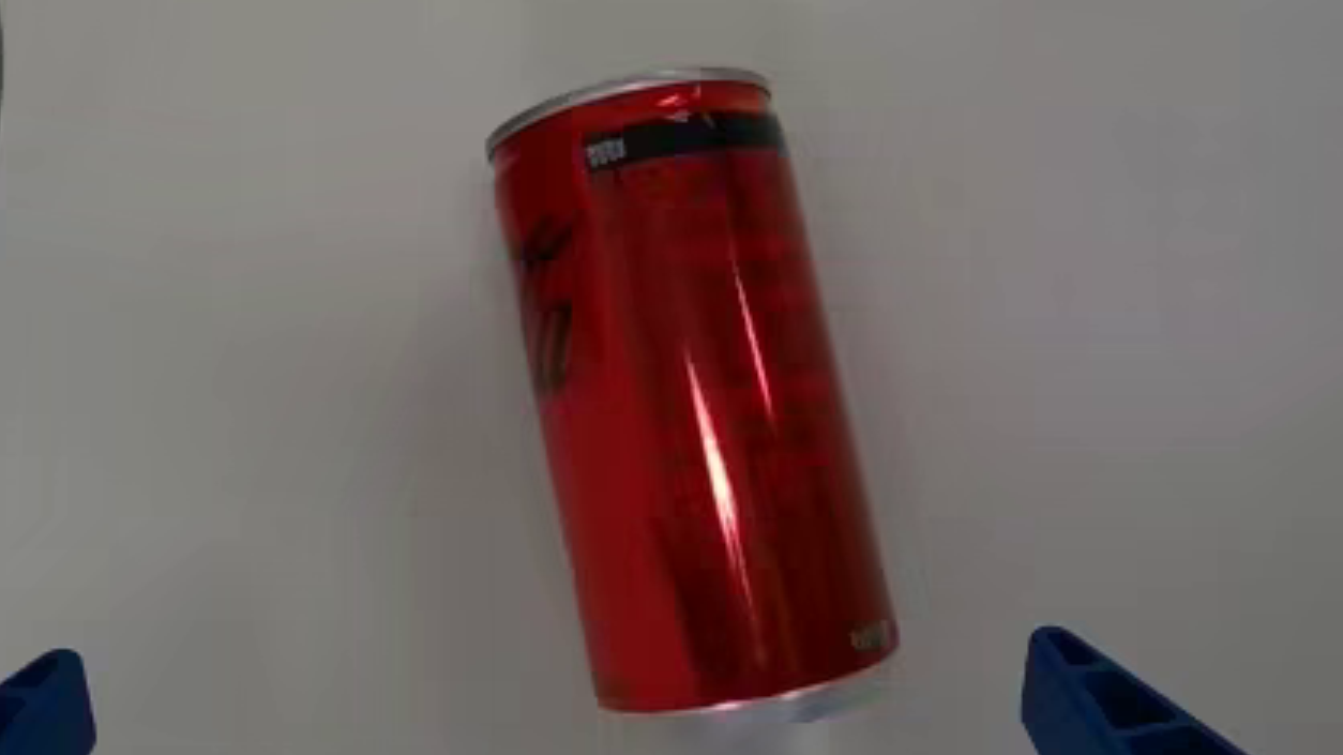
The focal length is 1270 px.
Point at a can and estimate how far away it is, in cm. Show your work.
Location: (698, 393)
Endpoints: (625, 80), (755, 706)
Apparent span = sqrt((755 - 625)**2 + (706 - 80)**2) = 639 px
Actual span ~ 10.0 cm
Distance from the camera = focal length * actual span / apparent span = 1270 * 10.0 / 639 = 19.9 cm
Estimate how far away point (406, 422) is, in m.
0.263
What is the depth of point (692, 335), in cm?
19.9
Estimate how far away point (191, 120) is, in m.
0.282
